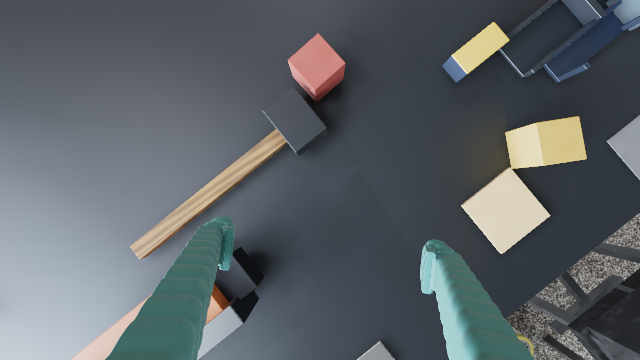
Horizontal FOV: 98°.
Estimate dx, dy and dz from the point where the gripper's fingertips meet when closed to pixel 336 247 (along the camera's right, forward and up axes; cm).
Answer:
(2.8, 31.4, -7.3)

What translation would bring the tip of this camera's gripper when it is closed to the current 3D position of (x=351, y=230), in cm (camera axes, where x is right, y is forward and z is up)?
(6.1, 31.4, -3.6)

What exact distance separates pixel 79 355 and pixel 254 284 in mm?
326

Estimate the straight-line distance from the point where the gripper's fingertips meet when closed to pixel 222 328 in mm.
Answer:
313

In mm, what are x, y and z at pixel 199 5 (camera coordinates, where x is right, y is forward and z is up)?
(-271, 631, 392)

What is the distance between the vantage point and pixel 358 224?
1.995 feet

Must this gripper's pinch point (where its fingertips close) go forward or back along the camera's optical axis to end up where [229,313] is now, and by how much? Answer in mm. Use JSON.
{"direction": "forward", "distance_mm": 187}

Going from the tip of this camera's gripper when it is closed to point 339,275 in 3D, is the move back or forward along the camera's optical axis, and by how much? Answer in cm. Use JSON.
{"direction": "forward", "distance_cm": 31.2}

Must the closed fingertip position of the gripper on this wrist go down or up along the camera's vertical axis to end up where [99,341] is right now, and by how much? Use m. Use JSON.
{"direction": "down", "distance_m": 0.212}

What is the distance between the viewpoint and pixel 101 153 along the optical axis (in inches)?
24.74

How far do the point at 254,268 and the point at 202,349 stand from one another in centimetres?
15.6

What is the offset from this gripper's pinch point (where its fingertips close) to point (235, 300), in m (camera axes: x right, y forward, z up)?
(-0.159, 0.212, -0.144)

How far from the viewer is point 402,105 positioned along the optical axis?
0.612m

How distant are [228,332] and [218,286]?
0.082 meters

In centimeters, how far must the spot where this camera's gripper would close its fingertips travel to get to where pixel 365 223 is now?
32.7

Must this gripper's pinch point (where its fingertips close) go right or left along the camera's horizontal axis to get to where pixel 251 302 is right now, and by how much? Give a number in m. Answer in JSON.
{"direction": "left", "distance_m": 0.141}

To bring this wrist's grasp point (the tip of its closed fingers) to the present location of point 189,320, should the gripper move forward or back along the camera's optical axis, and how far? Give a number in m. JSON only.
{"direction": "back", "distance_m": 0.191}

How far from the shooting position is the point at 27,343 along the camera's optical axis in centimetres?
62.2

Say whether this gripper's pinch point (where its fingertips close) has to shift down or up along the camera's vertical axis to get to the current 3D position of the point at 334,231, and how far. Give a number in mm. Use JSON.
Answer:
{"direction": "down", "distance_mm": 39}

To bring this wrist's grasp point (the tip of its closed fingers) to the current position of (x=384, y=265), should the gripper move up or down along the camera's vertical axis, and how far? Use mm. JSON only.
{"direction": "down", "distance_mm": 111}
